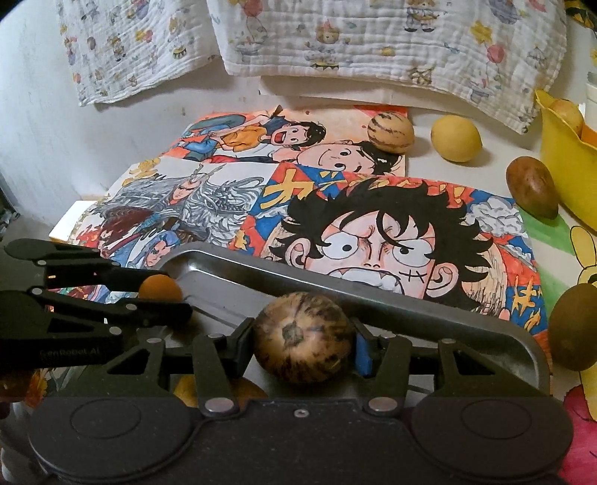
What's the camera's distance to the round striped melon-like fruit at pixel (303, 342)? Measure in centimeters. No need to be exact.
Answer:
11 cm
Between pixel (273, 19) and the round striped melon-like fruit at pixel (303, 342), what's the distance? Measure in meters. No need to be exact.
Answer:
0.37 m
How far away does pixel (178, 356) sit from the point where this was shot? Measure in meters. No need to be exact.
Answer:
0.08 m
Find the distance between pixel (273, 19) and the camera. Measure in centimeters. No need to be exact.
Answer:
26 cm
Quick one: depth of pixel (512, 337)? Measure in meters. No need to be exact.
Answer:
0.13 m
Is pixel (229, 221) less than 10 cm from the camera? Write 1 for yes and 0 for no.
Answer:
0
